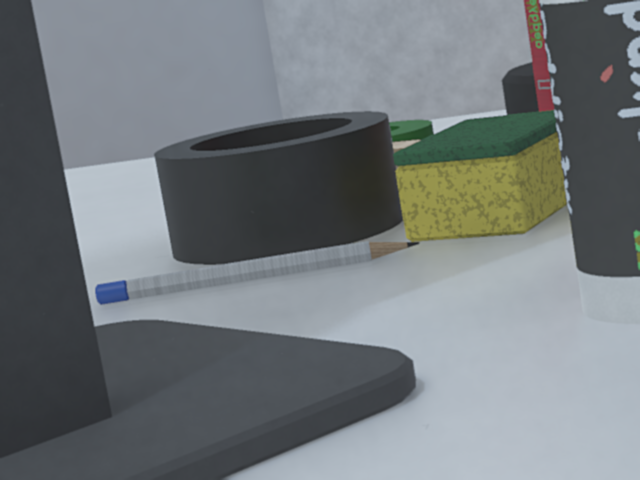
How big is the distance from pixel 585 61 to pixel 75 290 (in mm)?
170

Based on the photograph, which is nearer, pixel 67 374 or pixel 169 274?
pixel 67 374

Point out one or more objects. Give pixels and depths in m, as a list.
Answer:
- pencil [245,271]: 0.687 m

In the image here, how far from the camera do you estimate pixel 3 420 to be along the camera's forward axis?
1.500 ft

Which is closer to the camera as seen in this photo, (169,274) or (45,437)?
(45,437)

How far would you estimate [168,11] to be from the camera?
14.663 feet

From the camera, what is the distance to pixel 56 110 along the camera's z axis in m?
4.04

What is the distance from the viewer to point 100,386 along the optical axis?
18.78 inches

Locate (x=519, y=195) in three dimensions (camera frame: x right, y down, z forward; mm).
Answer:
(82, -18, 688)

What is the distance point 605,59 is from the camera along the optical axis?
1.669ft

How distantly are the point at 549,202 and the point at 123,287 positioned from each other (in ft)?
0.60

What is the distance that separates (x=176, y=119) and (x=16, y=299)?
13.259ft

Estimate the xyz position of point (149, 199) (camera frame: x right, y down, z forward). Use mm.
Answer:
(-99, -24, 976)

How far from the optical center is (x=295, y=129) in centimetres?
81.0

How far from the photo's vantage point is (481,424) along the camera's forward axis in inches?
17.69

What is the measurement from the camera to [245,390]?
0.48m

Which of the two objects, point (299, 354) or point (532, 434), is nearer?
point (532, 434)

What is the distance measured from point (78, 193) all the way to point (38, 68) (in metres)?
0.60
